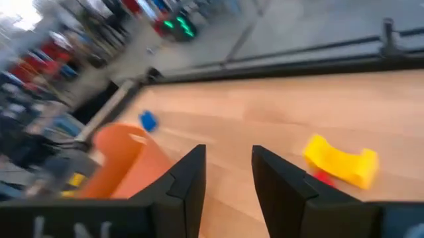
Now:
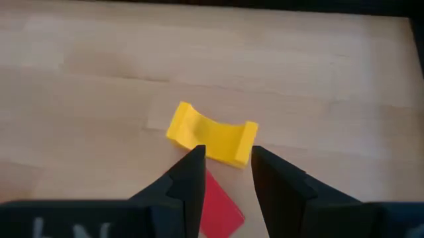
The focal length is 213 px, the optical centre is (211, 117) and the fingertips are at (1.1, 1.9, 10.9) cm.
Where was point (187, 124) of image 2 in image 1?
[319, 150]
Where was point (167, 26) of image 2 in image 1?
[311, 89]
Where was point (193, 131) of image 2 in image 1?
[324, 156]
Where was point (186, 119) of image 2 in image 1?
[319, 147]
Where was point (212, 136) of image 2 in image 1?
[339, 161]
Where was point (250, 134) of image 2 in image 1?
[369, 160]
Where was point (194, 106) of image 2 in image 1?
[326, 140]
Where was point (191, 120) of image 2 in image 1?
[322, 148]
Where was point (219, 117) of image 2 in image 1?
[347, 149]
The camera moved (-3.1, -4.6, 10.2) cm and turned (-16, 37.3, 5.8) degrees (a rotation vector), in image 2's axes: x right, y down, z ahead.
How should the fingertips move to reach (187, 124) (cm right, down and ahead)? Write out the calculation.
Same point in image 1: (319, 150)
Lens distortion: small
Without the rotation = (319, 150) rotated by (16, -37.3, -5.8) degrees = (171, 85)
Shift in y = 85 − 124 = -39 px
Pixels from centre = 85 − 117 = -32 px
Depth = (focal length × move down − pixels from centre × move ahead) / shift = (213 × (-4.6) − (-32) × 10.2) / (-39) = (-979.8 − (-326.4)) / (-39) = -653.4 / (-39) = 16.8 cm
Right of the camera = (x − centre x) × depth / focal length = (187 − 211) × 16.8 / 213 = -1.9 cm
Down from the camera = (y − centre y) × depth / focal length = (124 − 117) × 16.8 / 213 = 0.6 cm
Offset = (right, down, depth) − fingertips = (-1.9, 0.6, 16.8) − (1.1, 1.9, 10.9) = (-3.0, -1.3, 5.9) cm
Is that point where the fingertips would close? no
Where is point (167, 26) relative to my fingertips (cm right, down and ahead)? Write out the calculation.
Same point in image 1: (311, 89)
Lens distortion: small
Without the rotation = (311, 89) rotated by (16, -37.3, -5.8) degrees = (160, 24)
Shift in x = 160 − 167 = -7 px, too small to triangulate
Estimated depth ≈ 22.4 cm
Right of the camera = (x − centre x) × depth / focal length = (167 − 211) × 22.4 / 213 = -4.6 cm
Down from the camera = (y − centre y) × depth / focal length = (26 − 117) × 22.4 / 213 = -9.6 cm
Offset = (right, down, depth) − fingertips = (-4.6, -9.6, 22.4) − (1.1, 1.9, 10.9) = (-5.7, -11.5, 11.5) cm
Is that point where the fingertips would close? no
